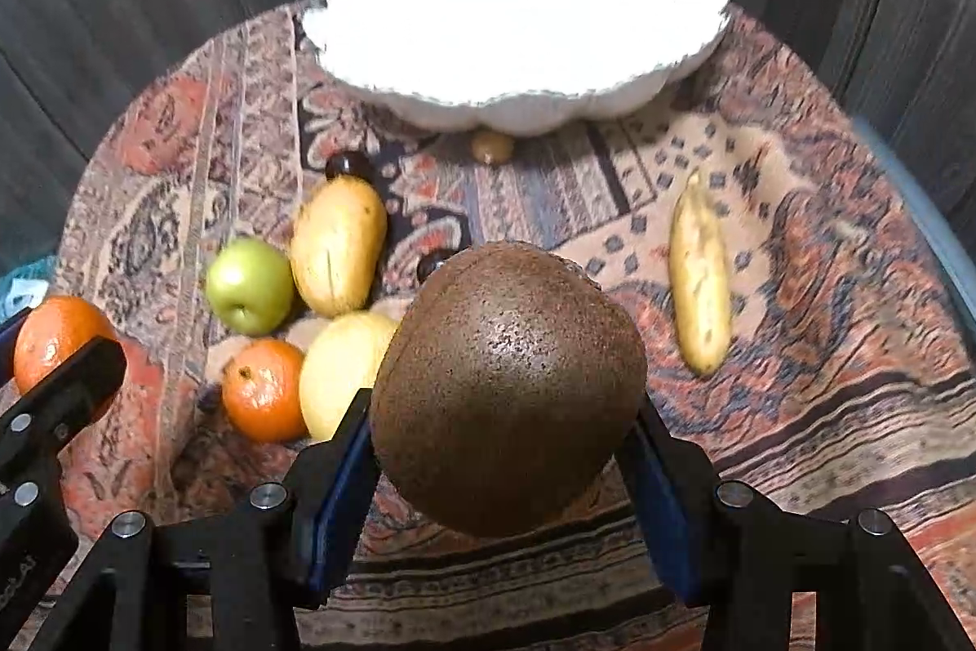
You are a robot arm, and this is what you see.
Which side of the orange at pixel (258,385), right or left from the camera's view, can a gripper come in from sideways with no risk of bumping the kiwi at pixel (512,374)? Left
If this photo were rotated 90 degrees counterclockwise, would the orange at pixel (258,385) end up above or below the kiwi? Below
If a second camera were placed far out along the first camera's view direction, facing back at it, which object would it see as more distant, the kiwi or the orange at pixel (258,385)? The kiwi
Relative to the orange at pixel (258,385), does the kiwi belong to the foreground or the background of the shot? The foreground
